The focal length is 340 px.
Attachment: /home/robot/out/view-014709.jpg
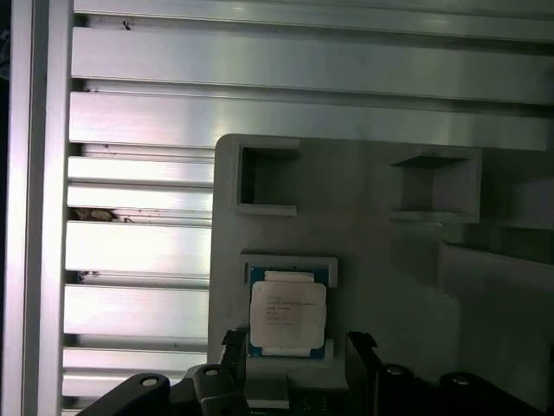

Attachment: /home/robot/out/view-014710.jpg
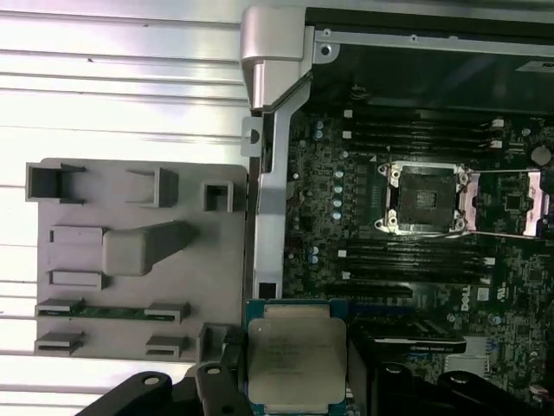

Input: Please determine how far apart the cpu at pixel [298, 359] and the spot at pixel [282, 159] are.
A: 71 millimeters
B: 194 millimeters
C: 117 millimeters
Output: C: 117 millimeters
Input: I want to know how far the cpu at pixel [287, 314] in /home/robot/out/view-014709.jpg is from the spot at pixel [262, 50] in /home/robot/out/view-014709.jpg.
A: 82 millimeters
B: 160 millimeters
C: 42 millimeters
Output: B: 160 millimeters
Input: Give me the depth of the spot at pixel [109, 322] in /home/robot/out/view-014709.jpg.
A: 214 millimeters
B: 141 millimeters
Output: A: 214 millimeters
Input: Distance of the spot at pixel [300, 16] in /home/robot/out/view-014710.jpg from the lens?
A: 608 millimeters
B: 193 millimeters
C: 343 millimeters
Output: B: 193 millimeters
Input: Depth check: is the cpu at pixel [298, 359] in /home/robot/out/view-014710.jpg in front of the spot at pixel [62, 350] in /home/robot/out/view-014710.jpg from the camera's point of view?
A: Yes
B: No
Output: A: Yes
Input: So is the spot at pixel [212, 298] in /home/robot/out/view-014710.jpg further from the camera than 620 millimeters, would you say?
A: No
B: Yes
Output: A: No
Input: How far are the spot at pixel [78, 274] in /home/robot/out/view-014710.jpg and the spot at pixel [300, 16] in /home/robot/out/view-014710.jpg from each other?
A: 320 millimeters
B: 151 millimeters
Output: A: 320 millimeters
